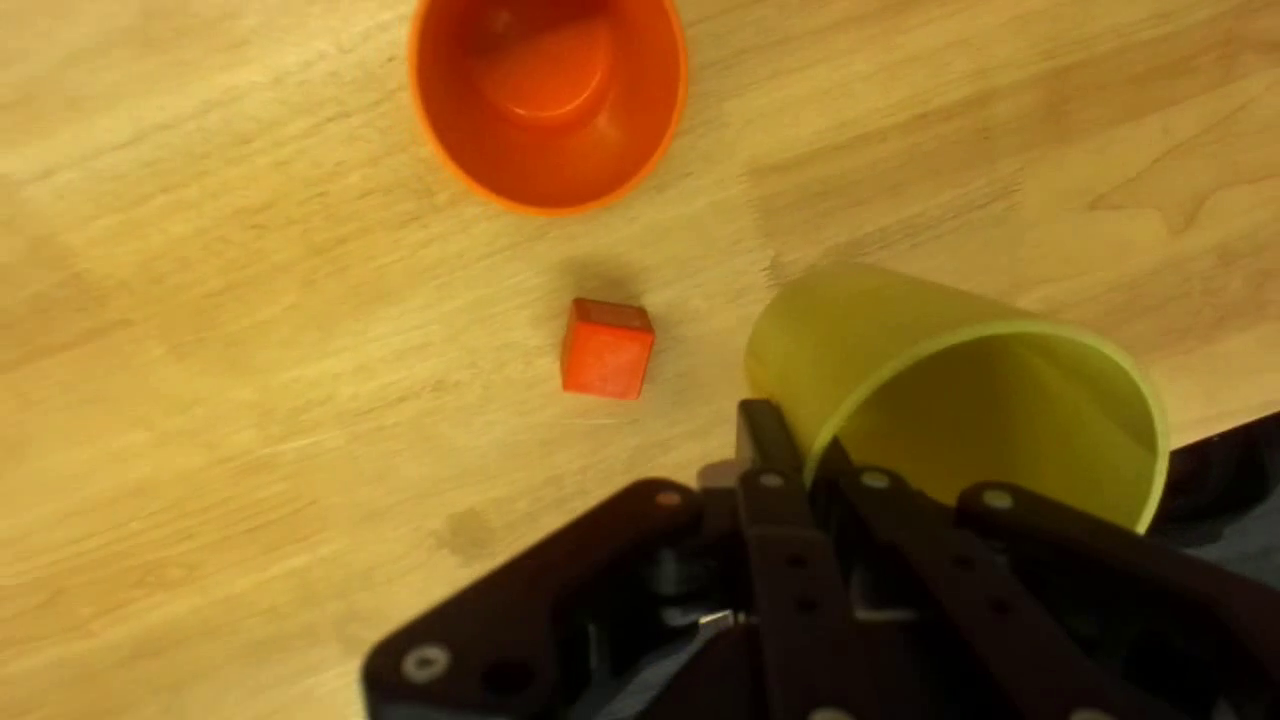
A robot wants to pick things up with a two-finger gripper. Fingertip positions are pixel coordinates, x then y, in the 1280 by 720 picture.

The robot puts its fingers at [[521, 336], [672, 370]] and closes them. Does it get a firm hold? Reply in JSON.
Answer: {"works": true}

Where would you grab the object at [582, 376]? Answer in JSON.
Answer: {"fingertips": [[543, 330], [660, 349]]}

